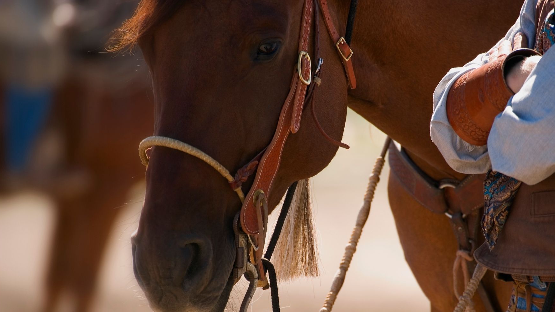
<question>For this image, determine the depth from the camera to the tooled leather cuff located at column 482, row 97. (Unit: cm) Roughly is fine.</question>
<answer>about 143 centimetres</answer>
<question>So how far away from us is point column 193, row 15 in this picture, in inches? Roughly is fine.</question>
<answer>about 61 inches</answer>
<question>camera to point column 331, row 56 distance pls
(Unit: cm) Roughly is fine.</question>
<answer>about 167 centimetres</answer>
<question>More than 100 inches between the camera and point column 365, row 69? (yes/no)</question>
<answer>no</answer>
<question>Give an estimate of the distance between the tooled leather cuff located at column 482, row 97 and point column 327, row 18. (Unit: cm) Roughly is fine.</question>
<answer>about 34 centimetres</answer>
